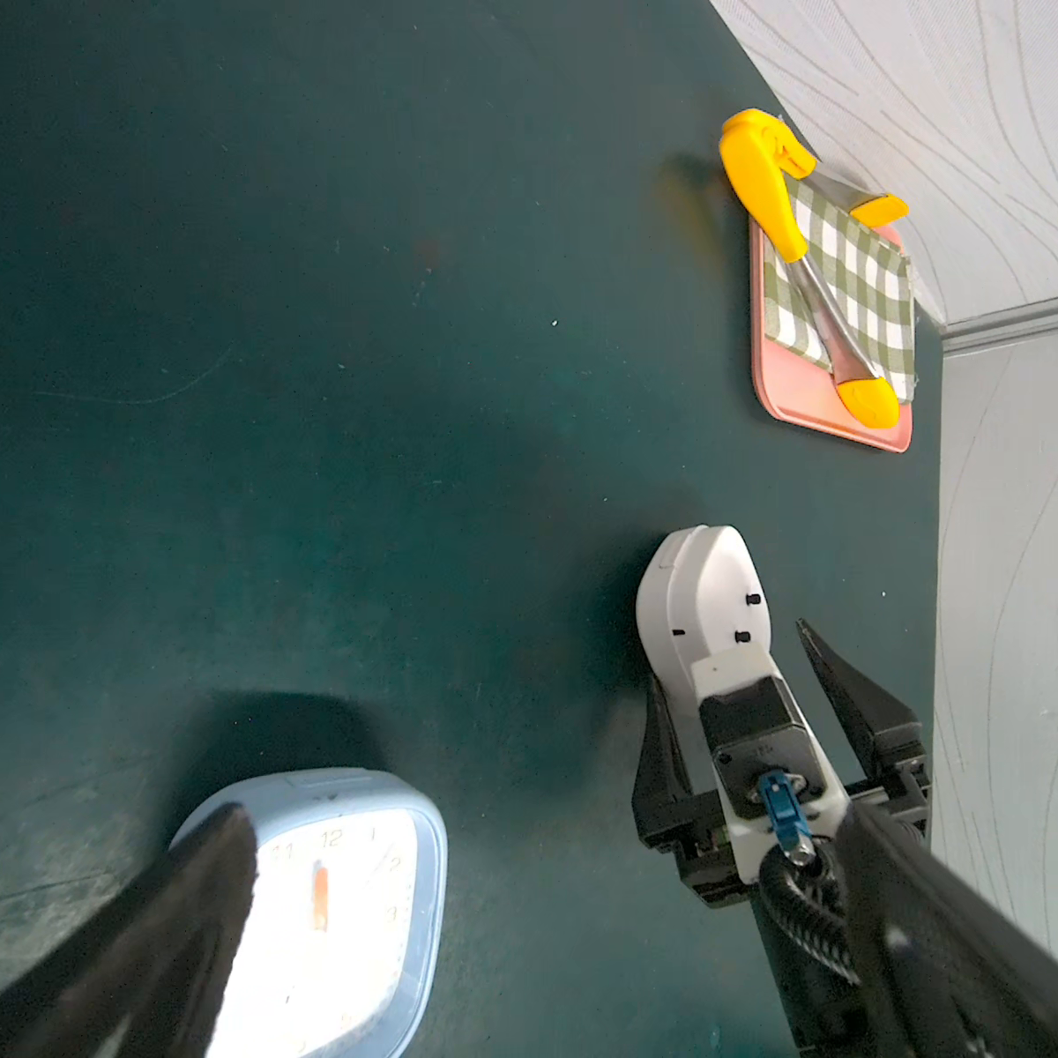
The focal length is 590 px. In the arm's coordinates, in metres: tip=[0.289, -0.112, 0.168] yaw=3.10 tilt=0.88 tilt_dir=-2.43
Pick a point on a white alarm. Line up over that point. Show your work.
White alarm: pixel (332, 972)
Going straight down, the gripper lands at: (256, 698)
Offset right in the image ≈ 0.022 m
Offset up in the image ≈ -0.085 m
Image right, in the arm's axes = (cos(yaw), sin(yaw)) = (cos(3.10), sin(3.10)) = (-0.999, 0.042)
Image up, in the arm's axes = (-sin(yaw), cos(yaw)) = (-0.042, -0.999)
Move = offset right * image right + offset up * image up = 0.022 * (-0.999, 0.042) + (-0.085) * (-0.042, -0.999) = (-0.018, 0.086) m
Target = tip + move = (0.289, -0.112) + (-0.018, 0.086) = (0.271, -0.026) m
Distance to move = sqrt((-0.018)^2 + 0.086^2) = 0.088 m
Lined up before moving (within 0.02 m)? 0.088 >= 0.02, so no
